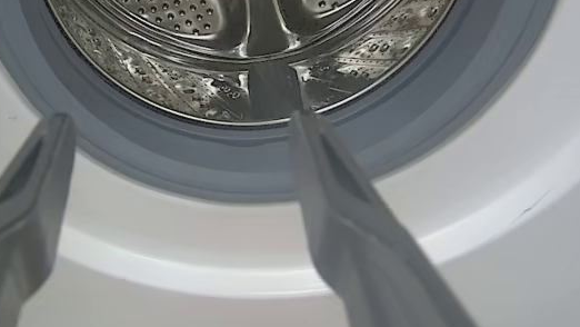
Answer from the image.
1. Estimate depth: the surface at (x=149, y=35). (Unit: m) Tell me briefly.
0.728 metres.
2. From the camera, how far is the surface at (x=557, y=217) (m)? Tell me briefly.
Roughly 0.417 metres from the viewpoint.
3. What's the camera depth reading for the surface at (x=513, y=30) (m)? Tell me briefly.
Roughly 0.343 metres.
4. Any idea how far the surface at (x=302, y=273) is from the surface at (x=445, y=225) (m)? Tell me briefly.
About 0.113 metres apart.
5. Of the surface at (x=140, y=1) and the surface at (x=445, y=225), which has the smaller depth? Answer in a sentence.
That's the surface at (x=445, y=225).
